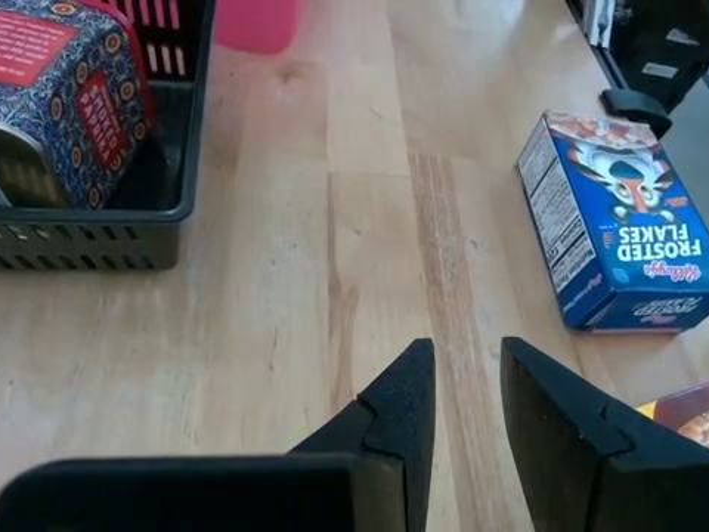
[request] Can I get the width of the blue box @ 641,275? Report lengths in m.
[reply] Around 0.081m
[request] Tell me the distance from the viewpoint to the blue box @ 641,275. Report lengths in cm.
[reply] Around 21.7cm
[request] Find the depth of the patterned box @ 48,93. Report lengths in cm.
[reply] Around 16.0cm
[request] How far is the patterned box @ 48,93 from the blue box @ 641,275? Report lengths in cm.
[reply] Around 24.2cm
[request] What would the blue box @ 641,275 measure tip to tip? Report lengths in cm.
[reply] Around 12.4cm
